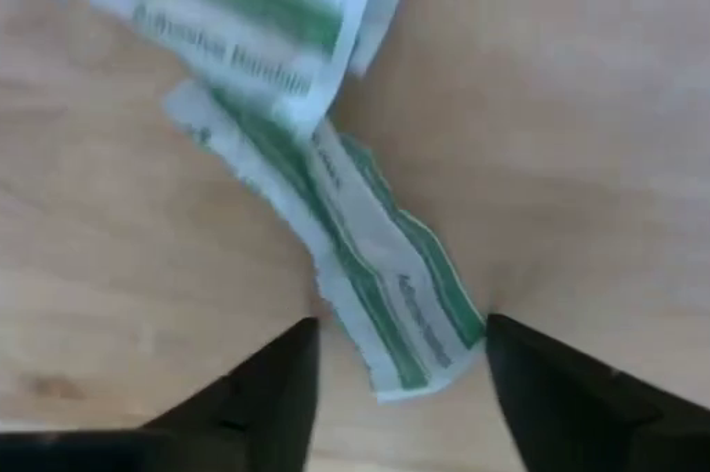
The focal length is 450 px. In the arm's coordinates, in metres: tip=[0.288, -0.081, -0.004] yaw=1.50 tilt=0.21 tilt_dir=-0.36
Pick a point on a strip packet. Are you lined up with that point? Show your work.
Strip packet: pixel (383, 282)
Where the gripper would land: (400, 330)
Offset right in the image ≈ -0.004 m
Offset up in the image ≈ 0.015 m
Image right, in the arm's axes = (cos(yaw), sin(yaw)) = (cos(1.50), sin(1.50)) = (0.071, 0.997)
Image up, in the arm's axes = (-sin(yaw), cos(yaw)) = (-0.997, 0.071)
Move = offset right · image right + offset up · image up = -0.004 · (0.071, 0.997) + 0.015 · (-0.997, 0.071) = (-0.015, -0.003) m
Goal = tip + move = (0.288, -0.081) + (-0.015, -0.003) = (0.273, -0.084) m
Distance to move = √((-0.015)² + (-0.003)²) = 0.015 m
Lined up (within 0.02 m)? 0.015 < 0.02, so yes
